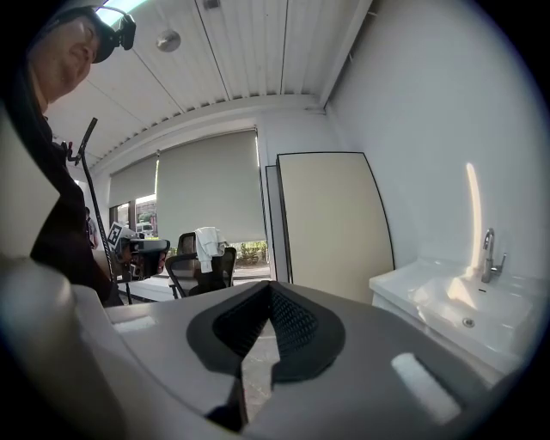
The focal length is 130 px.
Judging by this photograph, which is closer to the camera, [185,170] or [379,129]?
[379,129]

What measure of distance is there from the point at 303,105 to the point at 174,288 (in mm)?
2753

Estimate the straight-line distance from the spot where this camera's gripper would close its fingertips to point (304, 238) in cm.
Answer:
91.3

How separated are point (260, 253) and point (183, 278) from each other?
1138mm

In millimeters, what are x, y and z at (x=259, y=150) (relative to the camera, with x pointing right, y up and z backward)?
(-160, 884, -1613)

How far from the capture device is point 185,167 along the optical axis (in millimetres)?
1769

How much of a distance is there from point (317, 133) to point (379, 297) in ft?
6.322

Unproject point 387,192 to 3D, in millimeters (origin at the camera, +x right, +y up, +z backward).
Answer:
(1041, 218, -927)

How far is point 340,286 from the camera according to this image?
34.08 inches

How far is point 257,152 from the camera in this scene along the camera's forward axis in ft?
5.826

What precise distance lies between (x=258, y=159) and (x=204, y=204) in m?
1.009

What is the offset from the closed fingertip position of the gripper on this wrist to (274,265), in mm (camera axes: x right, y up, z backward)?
(46, -504, -1321)

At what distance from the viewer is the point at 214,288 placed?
3.060 feet

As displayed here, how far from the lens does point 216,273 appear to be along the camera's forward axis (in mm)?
945

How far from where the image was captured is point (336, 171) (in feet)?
3.583

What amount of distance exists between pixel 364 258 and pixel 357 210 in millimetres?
409

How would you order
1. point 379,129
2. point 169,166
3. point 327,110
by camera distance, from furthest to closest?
1. point 169,166
2. point 327,110
3. point 379,129

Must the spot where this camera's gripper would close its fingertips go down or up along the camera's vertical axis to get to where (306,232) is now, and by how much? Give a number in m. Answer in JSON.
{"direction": "down", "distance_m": 0.065}

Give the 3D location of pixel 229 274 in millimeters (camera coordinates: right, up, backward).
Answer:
(-353, -481, -1010)

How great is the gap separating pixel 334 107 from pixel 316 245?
1.896 m

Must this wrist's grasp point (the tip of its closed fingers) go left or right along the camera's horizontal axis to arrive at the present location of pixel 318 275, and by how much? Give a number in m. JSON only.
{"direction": "right", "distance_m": 0.364}

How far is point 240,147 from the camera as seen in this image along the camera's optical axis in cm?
178.0

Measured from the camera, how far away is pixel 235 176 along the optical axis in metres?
1.758

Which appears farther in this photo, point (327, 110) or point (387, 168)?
point (327, 110)

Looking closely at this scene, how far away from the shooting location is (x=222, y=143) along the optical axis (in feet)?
5.851

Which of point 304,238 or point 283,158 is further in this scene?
point 283,158

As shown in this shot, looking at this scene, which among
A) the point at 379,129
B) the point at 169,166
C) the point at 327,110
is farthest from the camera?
the point at 169,166
